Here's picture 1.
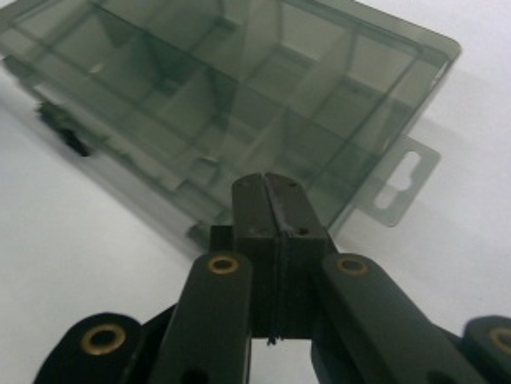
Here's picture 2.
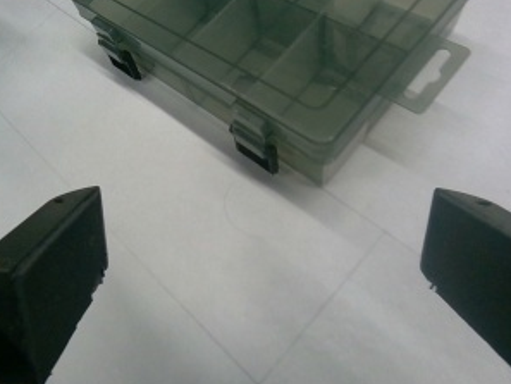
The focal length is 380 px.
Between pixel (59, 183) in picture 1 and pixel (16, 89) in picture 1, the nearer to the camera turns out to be pixel (59, 183) in picture 1.
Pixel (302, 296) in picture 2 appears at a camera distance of 18.2 centimeters.
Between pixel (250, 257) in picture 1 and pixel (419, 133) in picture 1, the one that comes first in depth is pixel (250, 257) in picture 1.
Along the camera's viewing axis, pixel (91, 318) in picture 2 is 19.4 centimeters out.
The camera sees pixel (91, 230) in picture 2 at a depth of 8.4 centimeters.
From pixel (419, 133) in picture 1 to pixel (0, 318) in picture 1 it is 25.0 centimeters.
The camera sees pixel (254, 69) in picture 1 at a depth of 23.2 centimeters.
